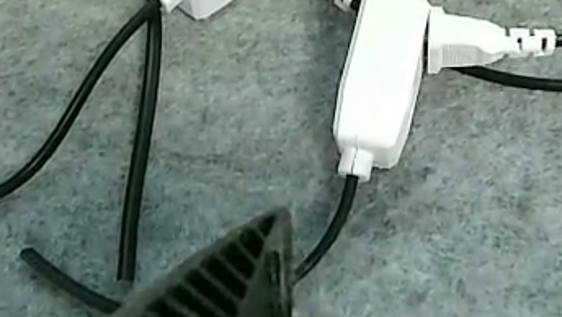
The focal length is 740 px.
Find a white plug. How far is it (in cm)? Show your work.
Location: (381, 82)
Edge pixels: (341, 77), (418, 94)
Size in pixels = sqrt((418 - 341)^2 + (94 - 77)^2) = 79 px
Real size: about 2.2 cm
Depth = focal length * real size / size in pixels = 740 * 2.2 / 79 = 20.6 cm
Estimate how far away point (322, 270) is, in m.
0.21
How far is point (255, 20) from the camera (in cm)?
25.9
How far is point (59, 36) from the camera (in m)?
0.26
